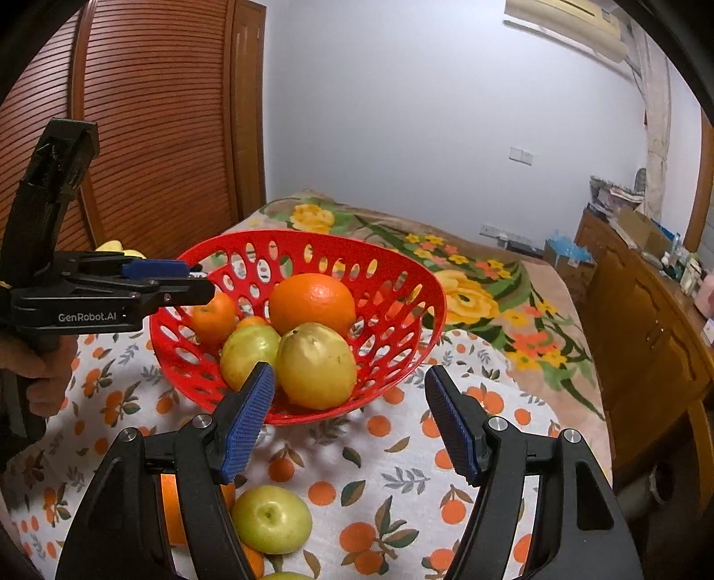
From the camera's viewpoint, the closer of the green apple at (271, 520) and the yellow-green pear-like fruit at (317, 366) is the green apple.
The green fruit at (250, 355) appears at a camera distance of 8.0 inches.
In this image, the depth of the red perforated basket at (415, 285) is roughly 9.7 inches.
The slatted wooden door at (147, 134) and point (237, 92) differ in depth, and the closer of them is the slatted wooden door at (147, 134).
